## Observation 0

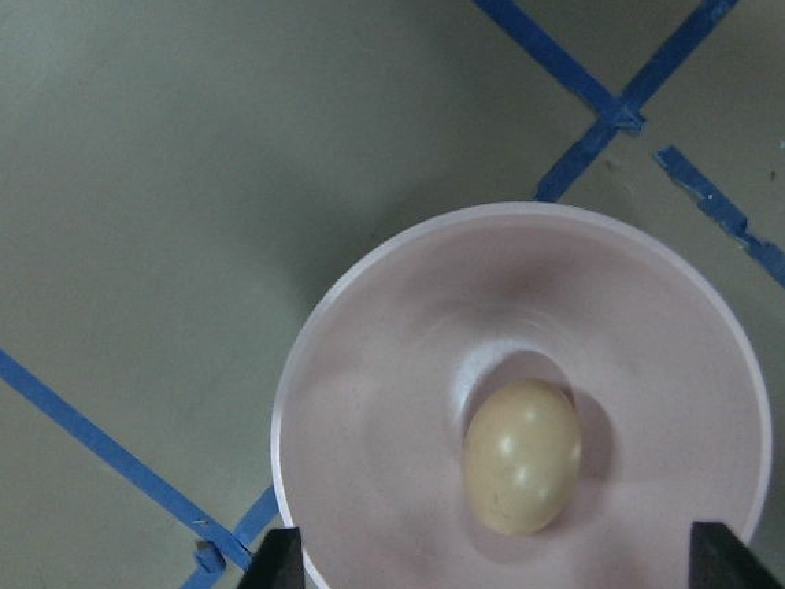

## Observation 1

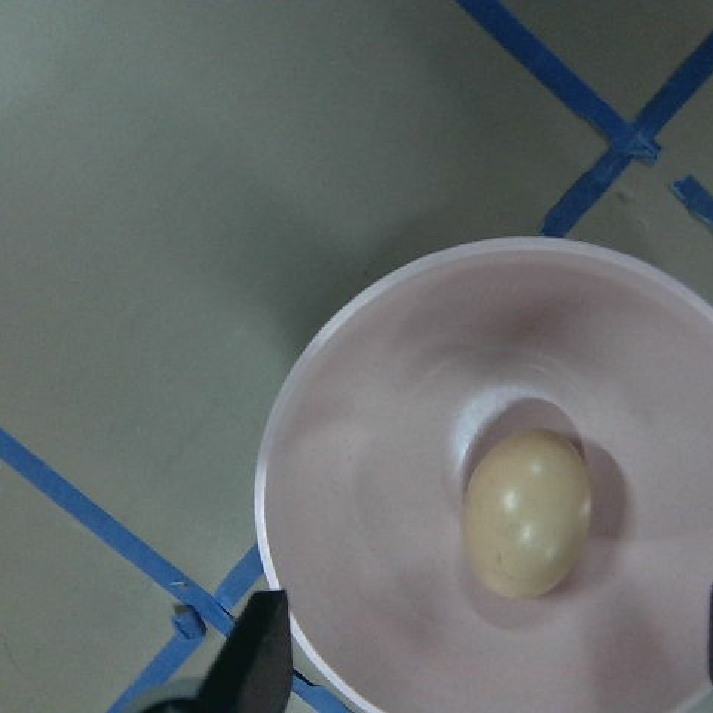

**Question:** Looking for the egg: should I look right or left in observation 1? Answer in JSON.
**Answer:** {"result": "right"}

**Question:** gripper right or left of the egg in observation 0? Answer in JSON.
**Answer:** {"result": "left"}

